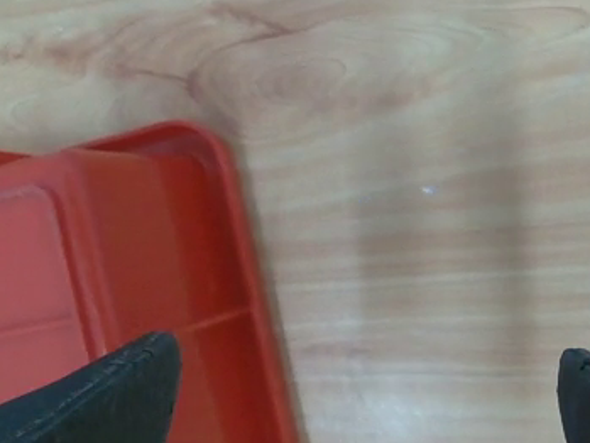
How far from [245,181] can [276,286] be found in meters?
0.042

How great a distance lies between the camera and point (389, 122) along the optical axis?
24.3 centimetres

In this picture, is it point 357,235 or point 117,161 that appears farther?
point 357,235

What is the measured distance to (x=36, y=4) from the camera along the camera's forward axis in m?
0.291

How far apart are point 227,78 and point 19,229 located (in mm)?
105

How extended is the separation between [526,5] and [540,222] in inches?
2.96

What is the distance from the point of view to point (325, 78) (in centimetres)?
25.1

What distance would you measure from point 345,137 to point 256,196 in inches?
1.65

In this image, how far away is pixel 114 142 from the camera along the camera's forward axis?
0.909 ft

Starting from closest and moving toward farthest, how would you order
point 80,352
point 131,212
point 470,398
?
1. point 80,352
2. point 131,212
3. point 470,398

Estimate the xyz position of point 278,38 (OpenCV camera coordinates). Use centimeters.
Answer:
(-0.6, -6.9, 25.7)

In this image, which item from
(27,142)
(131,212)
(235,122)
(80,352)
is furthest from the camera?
(27,142)

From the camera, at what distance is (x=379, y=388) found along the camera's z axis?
0.244 metres

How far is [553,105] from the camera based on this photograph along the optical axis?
8.83 inches

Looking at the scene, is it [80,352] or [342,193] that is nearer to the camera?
[80,352]

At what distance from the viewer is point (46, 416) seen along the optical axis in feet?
0.319

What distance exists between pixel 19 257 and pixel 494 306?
154mm

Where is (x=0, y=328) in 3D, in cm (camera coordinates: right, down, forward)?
(-8.3, 3.1, 19.6)

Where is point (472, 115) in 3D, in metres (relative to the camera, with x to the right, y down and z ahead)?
(0.063, -0.038, 0.233)

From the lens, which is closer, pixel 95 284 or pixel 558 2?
pixel 95 284

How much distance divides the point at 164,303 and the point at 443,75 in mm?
125

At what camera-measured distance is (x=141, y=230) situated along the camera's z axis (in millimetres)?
212

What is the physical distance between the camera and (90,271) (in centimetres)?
18.9
